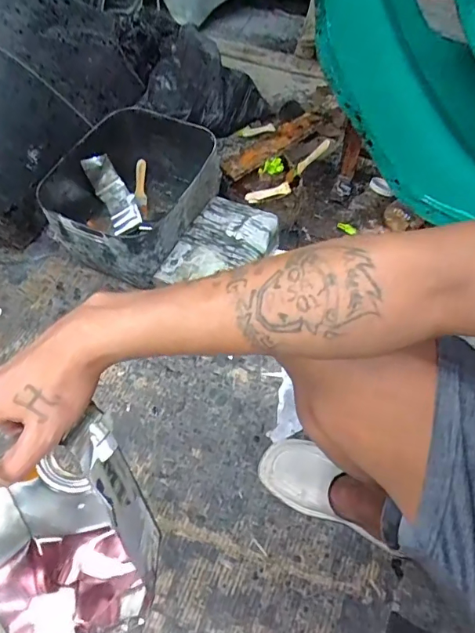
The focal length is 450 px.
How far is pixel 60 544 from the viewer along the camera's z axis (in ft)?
1.36

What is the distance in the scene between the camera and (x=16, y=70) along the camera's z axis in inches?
34.50

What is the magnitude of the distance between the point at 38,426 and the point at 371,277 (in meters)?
0.24

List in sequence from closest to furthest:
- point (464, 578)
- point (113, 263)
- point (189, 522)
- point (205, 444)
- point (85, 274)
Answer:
point (464, 578), point (189, 522), point (205, 444), point (113, 263), point (85, 274)

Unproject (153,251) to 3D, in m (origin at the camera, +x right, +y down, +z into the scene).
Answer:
(-0.156, -0.121, 0.830)

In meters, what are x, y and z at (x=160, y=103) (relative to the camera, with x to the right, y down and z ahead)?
(-0.187, -0.516, 1.086)

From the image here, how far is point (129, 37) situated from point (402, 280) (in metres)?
1.20

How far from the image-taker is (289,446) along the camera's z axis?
0.73 metres

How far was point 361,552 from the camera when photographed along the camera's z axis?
2.256ft

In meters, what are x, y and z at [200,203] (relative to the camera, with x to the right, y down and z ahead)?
(-0.076, -0.230, 0.909)

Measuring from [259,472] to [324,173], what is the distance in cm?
75.9

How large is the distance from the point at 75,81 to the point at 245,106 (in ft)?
1.52

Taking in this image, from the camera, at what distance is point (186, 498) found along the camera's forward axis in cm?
73.0

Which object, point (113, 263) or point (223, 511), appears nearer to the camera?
point (223, 511)

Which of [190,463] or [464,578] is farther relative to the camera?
[190,463]

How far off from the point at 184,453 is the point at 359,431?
480 mm

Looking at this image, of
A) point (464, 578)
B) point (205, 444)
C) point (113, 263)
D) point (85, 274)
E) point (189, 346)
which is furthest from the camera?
point (85, 274)

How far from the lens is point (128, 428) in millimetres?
793

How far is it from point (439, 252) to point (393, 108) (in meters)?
0.81

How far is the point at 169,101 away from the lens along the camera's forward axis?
1087 millimetres

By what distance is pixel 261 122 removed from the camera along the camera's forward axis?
1.29 m

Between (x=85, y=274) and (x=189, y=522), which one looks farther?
(x=85, y=274)

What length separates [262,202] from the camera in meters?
0.95
